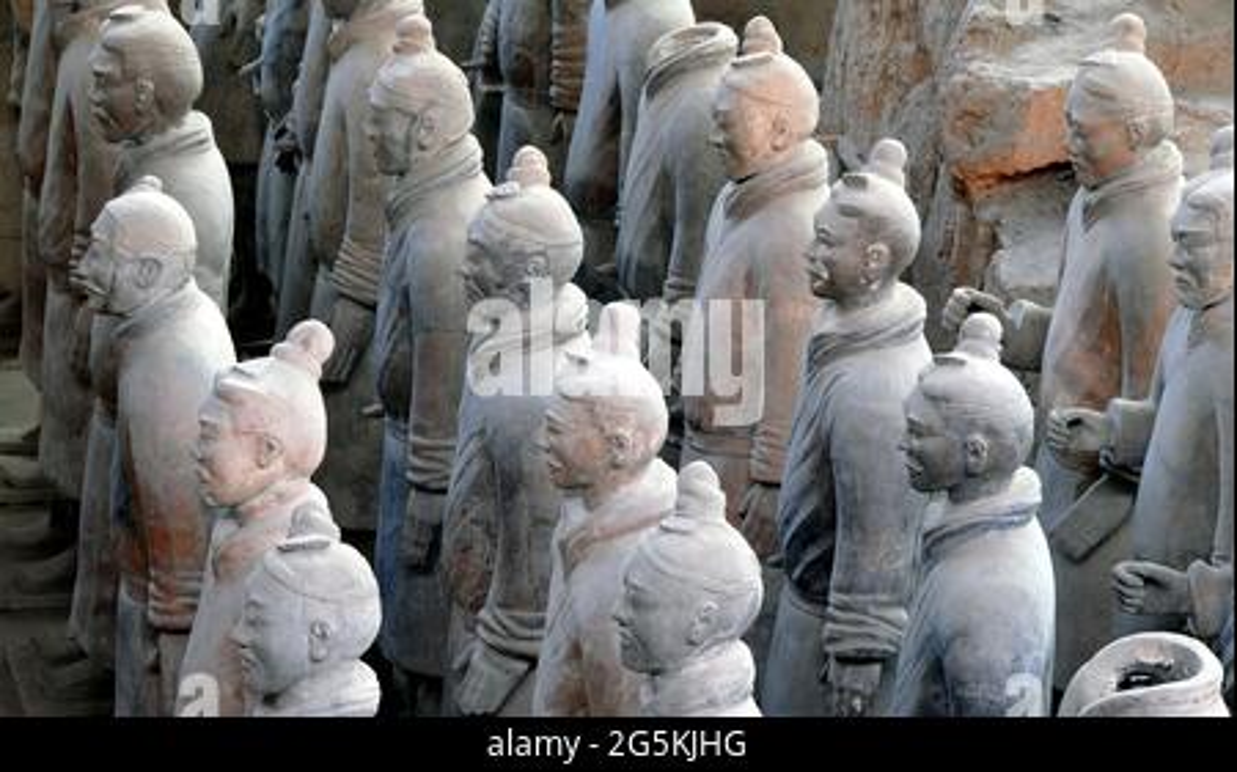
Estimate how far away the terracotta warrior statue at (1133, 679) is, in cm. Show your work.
Edges: (1056, 713), (1230, 713)
True span ≈ 26.8 cm
Span in the image = 1230 − 1056 = 174 px
Focal length ≈ 4270 px
Distance from the camera = focal length × true span ÷ span in the image = 4270 × 26.8 ÷ 174 = 657.7 cm
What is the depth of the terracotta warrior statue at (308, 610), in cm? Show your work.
Edges: (306, 503), (306, 716)
True span ≈ 34.3 cm
Span in the image = 716 − 503 = 213 px
Distance from the camera = focal length × true span ÷ span in the image = 4270 × 34.3 ÷ 213 = 687.6 cm
